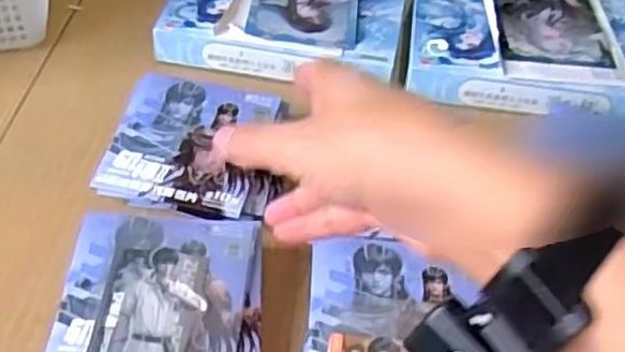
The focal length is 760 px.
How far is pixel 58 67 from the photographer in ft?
2.502

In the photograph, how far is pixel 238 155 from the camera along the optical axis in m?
0.365

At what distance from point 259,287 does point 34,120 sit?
11.62 inches

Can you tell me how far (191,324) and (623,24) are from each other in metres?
0.577

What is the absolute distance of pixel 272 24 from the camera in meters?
0.758

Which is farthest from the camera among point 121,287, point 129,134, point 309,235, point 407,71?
point 407,71

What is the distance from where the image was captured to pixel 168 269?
0.548m

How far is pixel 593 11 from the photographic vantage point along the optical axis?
2.752 ft

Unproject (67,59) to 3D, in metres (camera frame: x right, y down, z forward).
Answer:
(-0.252, -0.119, 0.773)

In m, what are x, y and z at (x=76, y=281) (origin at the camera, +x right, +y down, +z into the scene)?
(-0.170, 0.076, 0.539)

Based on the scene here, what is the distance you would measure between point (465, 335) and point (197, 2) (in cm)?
56.8

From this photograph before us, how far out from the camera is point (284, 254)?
608 mm

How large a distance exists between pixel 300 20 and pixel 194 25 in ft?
0.351

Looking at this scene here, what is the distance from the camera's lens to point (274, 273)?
1.952 ft

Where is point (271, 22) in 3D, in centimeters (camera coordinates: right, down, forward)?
(-4.1, -15.3, 76.3)

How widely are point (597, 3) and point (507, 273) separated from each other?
0.659 m

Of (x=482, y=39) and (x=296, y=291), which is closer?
(x=296, y=291)

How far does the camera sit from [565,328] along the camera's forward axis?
0.273m

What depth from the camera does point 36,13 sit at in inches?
29.02

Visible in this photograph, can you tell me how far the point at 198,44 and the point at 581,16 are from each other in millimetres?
403

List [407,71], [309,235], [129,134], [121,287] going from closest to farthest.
[309,235]
[121,287]
[129,134]
[407,71]

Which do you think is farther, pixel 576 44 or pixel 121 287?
pixel 576 44

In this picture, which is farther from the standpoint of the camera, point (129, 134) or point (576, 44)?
point (576, 44)
